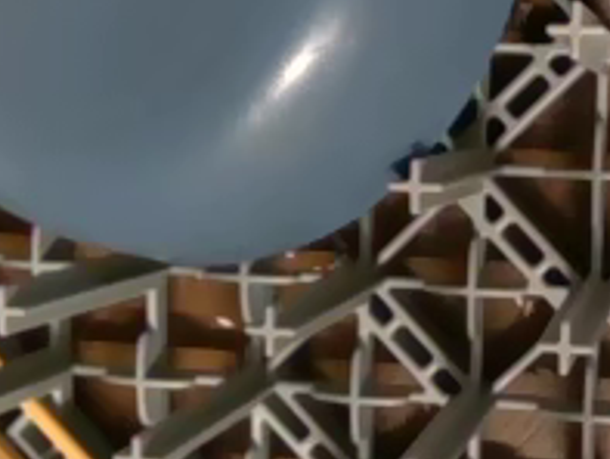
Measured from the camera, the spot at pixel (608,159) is 30.4 centimeters away.
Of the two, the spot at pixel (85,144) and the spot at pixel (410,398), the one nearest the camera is the spot at pixel (85,144).
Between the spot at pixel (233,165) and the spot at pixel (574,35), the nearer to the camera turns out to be the spot at pixel (233,165).
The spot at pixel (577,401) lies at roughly 31.6 centimeters from the camera.
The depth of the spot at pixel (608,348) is 30.9 centimeters.
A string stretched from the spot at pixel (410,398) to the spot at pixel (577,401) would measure 5.5 centimeters.
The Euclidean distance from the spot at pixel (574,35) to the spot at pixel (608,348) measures 9.9 centimeters.
